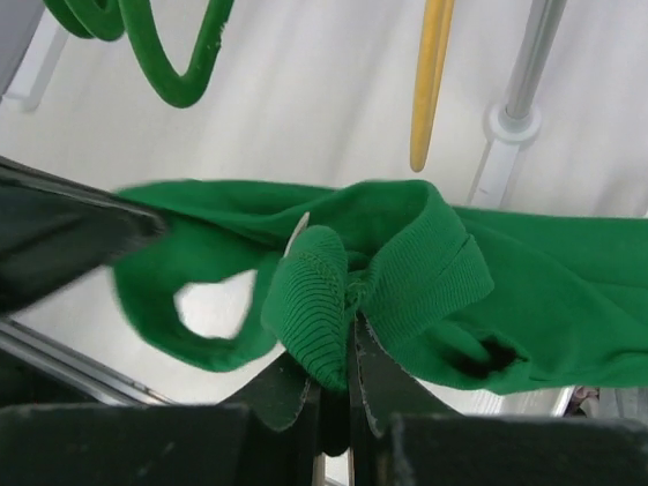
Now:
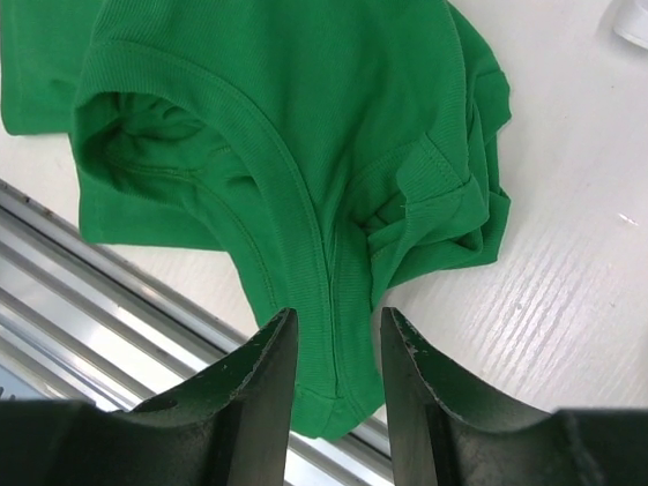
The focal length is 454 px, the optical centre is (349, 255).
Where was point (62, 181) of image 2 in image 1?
[165, 371]
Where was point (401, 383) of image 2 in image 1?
on the gripper
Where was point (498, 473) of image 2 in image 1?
on the gripper
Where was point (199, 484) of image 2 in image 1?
on the gripper
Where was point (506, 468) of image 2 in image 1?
on the gripper
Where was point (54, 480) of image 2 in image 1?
on the gripper
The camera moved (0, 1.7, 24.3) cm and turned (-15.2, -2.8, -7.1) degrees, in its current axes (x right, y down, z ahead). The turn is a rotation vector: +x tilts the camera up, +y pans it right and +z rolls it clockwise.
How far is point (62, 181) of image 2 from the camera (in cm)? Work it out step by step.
Match in image 1: (165, 371)
Lens distortion: small
With the camera's turn undone = (165, 371) rotated by (15.2, 2.8, 7.1) degrees = (190, 226)
Shift in x = 190 - 62 = 128 px
Pixels from centre = 190 - 349 = -159 px
Depth = (focal length * move right - pixels from centre * move ahead) / shift = (454 * 0 - (-159) * 24.3) / 128 = (0 - (-3863.7)) / 128 = 3863.7 / 128 = 30.2 cm
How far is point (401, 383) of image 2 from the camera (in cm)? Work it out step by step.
Match in image 1: it moves with the camera, so can't triangulate
Depth: about 9.8 cm
